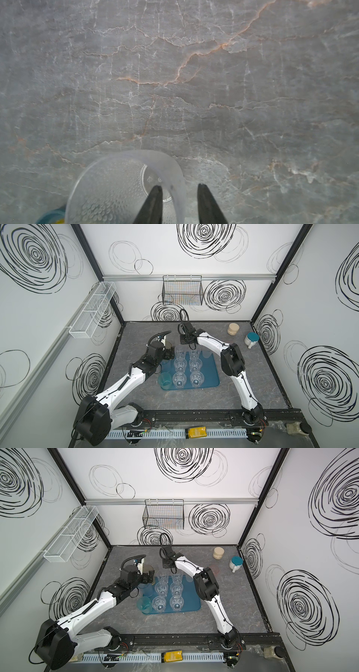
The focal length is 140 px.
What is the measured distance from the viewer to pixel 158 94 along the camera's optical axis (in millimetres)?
171

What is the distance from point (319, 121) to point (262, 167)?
0.221 feet

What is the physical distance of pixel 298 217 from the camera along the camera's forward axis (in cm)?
13.1

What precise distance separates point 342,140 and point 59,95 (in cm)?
32.8

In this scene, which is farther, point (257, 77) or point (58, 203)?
point (58, 203)

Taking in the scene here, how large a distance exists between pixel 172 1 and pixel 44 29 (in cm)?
20.4

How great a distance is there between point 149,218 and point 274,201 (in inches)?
5.10

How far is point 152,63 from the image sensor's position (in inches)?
6.96

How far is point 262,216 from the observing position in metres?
0.137

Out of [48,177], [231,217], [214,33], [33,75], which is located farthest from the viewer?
[33,75]

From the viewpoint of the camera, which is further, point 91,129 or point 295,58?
point 91,129

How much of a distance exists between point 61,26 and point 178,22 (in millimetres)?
181

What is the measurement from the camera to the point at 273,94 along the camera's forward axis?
0.146 m

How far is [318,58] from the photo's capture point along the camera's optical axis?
14.2 cm

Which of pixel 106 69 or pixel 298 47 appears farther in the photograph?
pixel 106 69

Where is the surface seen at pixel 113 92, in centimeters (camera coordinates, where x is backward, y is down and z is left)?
(-18.3, -2.4, 8.4)

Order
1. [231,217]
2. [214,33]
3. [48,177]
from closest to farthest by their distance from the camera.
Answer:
[231,217] → [214,33] → [48,177]

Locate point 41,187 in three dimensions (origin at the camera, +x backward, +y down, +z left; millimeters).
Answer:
(-188, 93, 182)

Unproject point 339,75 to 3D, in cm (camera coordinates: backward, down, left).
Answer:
(-13.7, -3.3, -15.5)

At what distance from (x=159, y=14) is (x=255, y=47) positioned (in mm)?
124

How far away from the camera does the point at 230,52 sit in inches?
6.30

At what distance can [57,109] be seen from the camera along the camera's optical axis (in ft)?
0.647

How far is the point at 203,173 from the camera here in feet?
0.496
